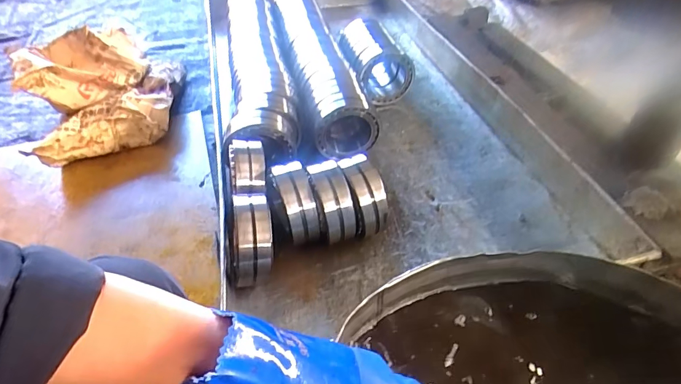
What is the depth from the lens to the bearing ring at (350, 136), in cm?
98.0
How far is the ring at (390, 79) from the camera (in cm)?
117.6
